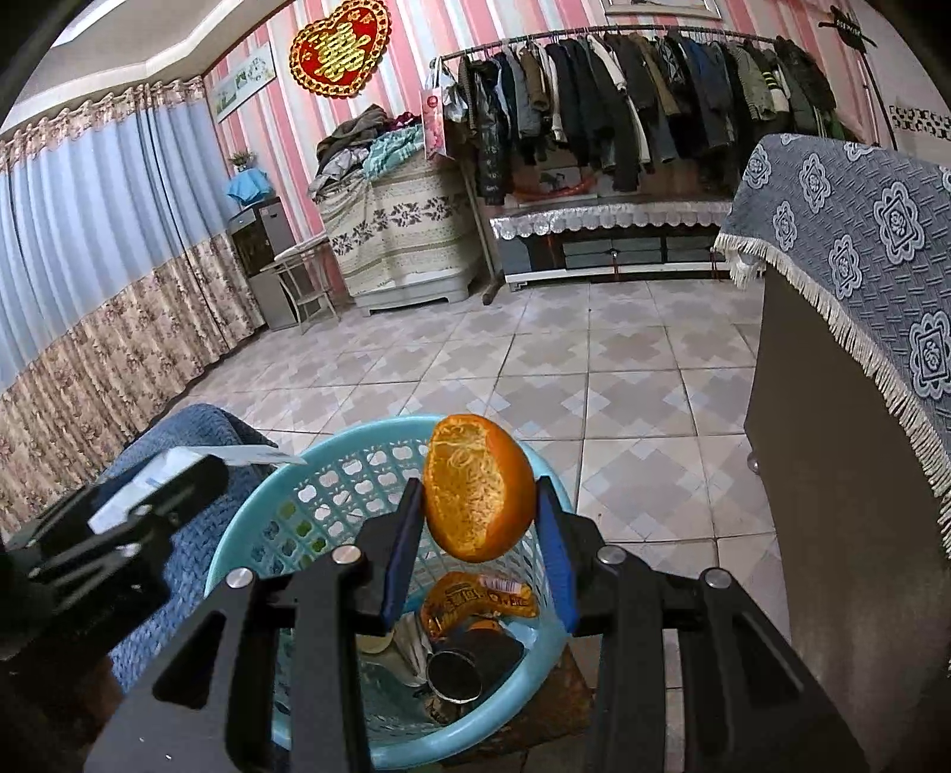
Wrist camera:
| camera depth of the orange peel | 0.106m. |
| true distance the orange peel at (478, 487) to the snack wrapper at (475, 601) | 0.297m. |
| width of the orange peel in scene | 0.034m. |
